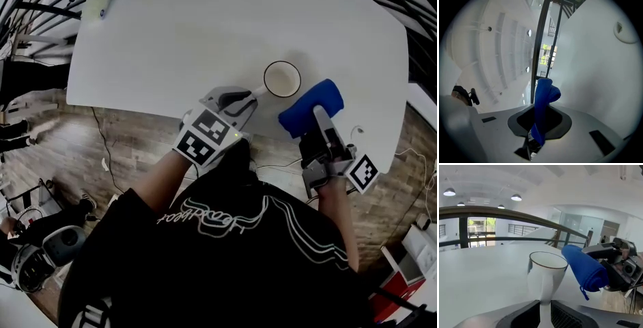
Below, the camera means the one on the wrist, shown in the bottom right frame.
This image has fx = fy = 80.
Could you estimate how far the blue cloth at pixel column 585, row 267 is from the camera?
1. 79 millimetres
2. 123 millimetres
2
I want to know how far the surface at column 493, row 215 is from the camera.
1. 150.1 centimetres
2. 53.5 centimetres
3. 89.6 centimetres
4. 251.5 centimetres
2
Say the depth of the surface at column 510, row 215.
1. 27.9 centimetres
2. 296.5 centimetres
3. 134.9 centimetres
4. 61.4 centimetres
4
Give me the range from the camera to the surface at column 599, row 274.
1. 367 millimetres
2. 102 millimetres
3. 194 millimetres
2
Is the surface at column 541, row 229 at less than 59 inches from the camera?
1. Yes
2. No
2
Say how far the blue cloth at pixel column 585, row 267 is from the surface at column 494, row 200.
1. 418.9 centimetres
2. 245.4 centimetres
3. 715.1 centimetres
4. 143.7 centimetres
3
